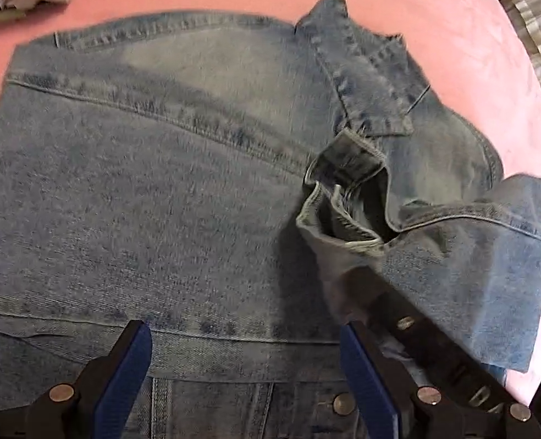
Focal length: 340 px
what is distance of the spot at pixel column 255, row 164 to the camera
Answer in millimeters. approx. 236 millimeters
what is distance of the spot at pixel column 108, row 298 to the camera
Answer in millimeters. approx. 177 millimeters
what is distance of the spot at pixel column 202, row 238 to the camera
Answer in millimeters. approx. 209 millimeters
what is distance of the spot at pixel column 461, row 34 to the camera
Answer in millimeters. approx. 504 millimeters
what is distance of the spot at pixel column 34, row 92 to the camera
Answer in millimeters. approx. 188 millimeters
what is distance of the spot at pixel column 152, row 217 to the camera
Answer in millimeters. approx. 199 millimeters
